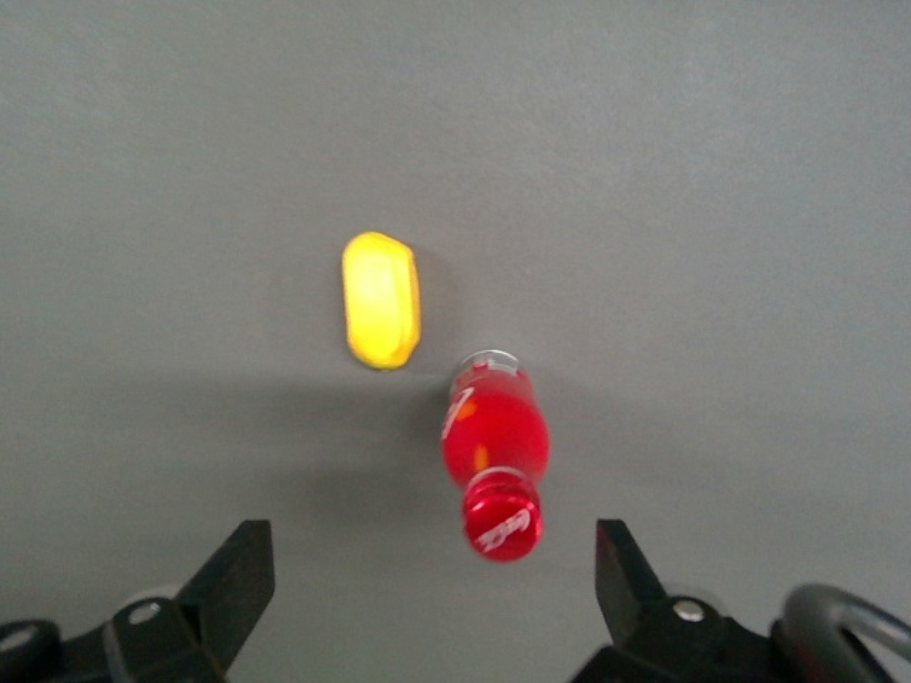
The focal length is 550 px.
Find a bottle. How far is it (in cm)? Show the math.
Location: (494, 427)
Edges: (444, 456), (548, 456)
Size in the image = 548 - 444 = 104 px
Physical size: about 4.3 cm
Depth = focal length * physical size / size in the image = 550 * 4.3 / 104 = 22.7 cm
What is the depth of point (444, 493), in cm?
37.5
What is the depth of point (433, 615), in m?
0.392
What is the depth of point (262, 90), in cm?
33.2
